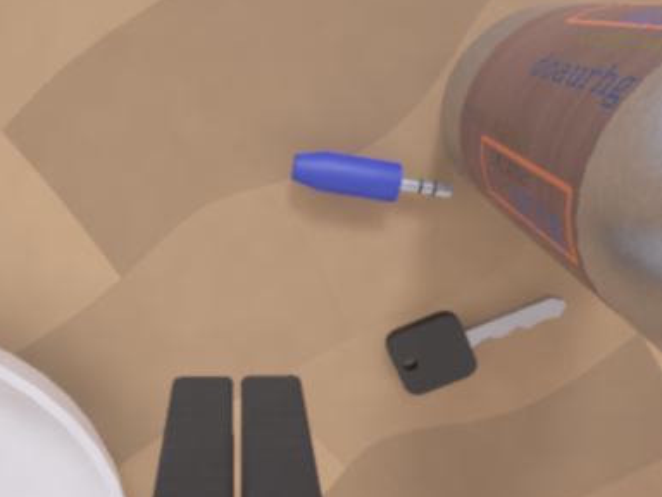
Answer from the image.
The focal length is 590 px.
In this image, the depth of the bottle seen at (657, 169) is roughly 0.073 metres.
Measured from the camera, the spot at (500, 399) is 0.184 metres away.
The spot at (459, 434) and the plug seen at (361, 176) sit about 0.092 metres from each other.
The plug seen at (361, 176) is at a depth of 0.141 metres.
